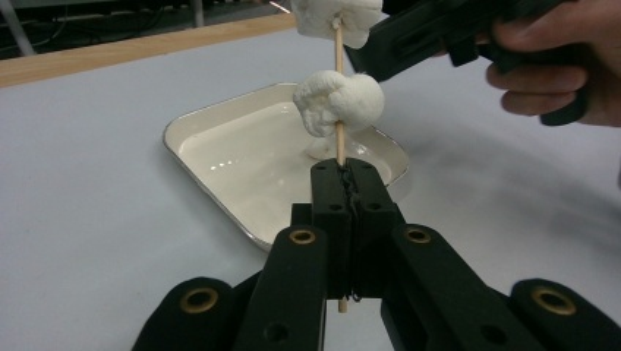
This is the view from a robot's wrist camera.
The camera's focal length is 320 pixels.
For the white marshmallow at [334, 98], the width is 14 millimetres.
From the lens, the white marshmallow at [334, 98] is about 88 millimetres away.
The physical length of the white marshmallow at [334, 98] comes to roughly 25 millimetres.
